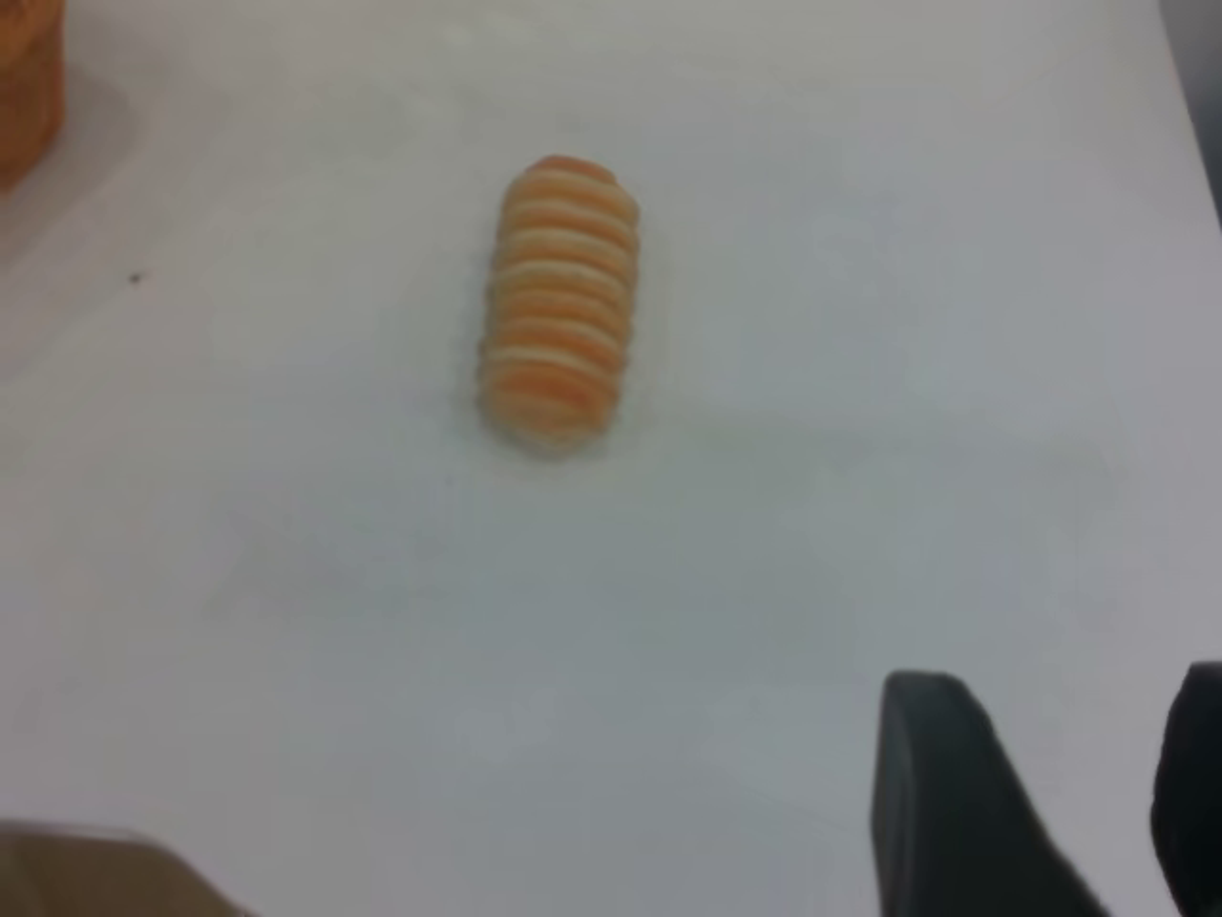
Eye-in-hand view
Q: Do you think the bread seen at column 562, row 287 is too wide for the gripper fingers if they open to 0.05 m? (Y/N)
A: Y
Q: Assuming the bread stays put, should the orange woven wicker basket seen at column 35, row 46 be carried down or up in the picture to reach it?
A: down
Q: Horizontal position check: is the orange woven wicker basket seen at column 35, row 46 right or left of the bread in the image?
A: left
